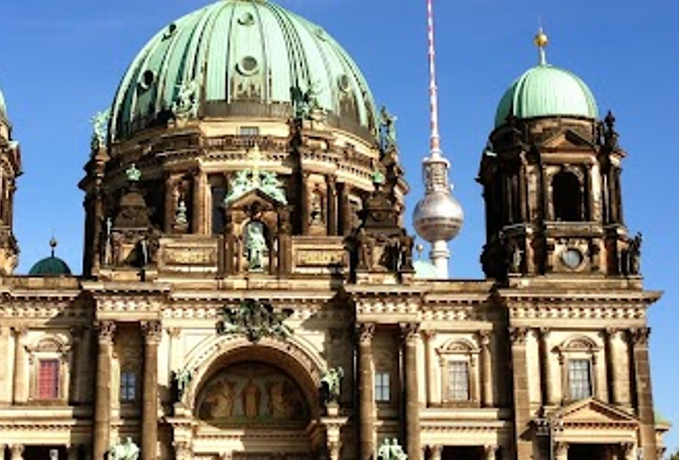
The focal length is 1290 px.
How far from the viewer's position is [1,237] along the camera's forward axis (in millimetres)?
77870

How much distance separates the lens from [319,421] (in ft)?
247

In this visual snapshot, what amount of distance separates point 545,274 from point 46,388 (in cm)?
3046

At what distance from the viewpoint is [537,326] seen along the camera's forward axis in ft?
254

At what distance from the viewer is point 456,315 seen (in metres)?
78.2

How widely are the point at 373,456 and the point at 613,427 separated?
14.1 metres

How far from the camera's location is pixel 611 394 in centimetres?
7668

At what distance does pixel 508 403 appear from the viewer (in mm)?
76564

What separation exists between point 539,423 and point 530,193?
14.4 m

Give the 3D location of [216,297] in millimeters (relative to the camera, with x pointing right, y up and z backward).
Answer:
(-7316, -4006, -76537)

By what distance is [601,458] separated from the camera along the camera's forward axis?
253 feet

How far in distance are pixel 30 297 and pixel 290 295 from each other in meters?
15.4

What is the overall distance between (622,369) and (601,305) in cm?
394

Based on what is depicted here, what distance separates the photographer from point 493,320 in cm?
7828

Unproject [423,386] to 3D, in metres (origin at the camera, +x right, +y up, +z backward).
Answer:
(4.93, -9.23, -76.74)

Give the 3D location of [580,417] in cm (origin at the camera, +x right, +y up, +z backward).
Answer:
(1384, -1078, -7527)

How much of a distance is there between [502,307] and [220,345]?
1691 cm

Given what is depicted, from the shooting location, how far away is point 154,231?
3036 inches
